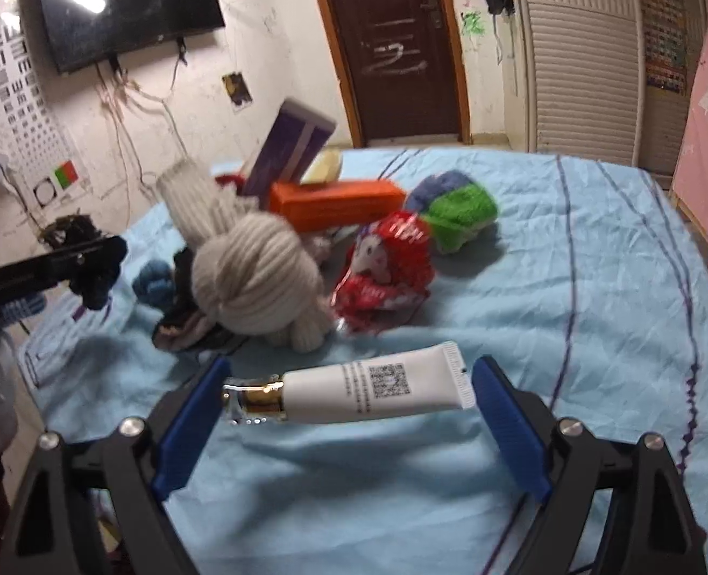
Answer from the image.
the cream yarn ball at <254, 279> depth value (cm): 13
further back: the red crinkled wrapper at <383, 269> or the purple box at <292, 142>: purple box
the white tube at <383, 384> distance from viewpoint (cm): 10
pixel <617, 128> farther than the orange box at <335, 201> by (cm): 106
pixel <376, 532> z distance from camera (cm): 9
